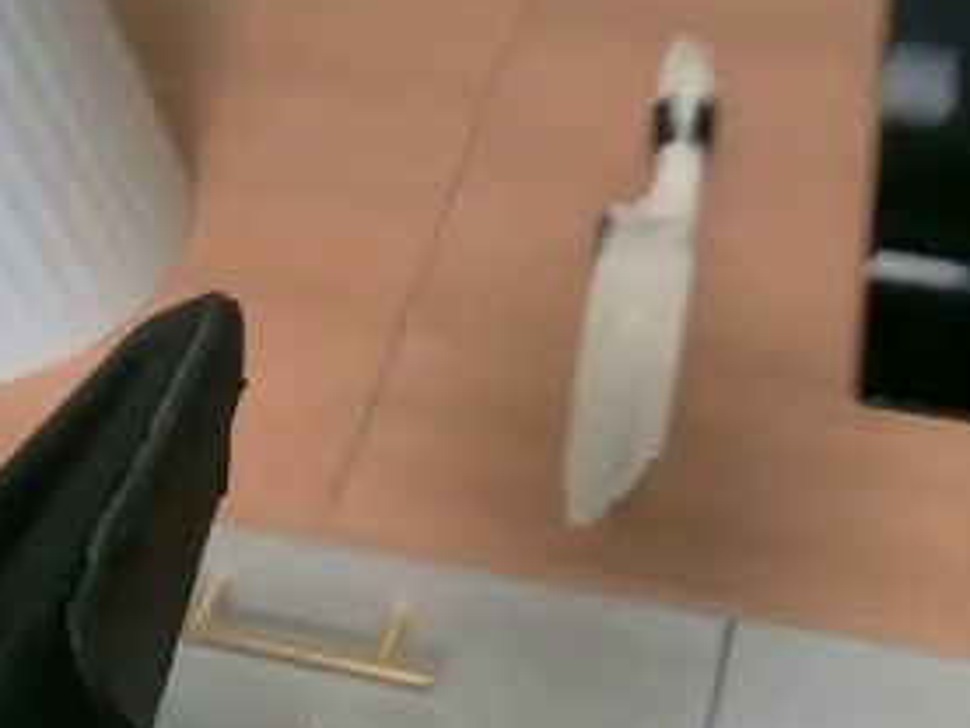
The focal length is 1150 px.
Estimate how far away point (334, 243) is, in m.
0.512
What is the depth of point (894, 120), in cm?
54.5
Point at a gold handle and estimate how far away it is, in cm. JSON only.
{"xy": [379, 663], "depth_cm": 53.0}
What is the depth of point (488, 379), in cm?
47.3
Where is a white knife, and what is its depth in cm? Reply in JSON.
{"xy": [646, 253], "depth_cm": 49.0}
